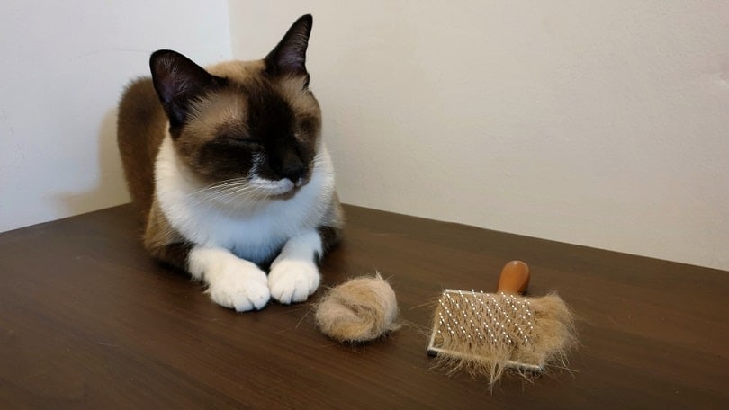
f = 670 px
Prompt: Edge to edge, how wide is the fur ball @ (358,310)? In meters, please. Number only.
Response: 0.070

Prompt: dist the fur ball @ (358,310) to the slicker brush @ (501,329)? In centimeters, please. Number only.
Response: 11.9

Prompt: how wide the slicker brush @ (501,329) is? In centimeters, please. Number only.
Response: 8.8

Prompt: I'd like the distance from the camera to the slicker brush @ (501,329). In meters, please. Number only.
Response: 0.533

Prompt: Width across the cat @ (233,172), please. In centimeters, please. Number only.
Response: 19.7

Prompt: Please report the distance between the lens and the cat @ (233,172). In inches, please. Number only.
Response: 24.5

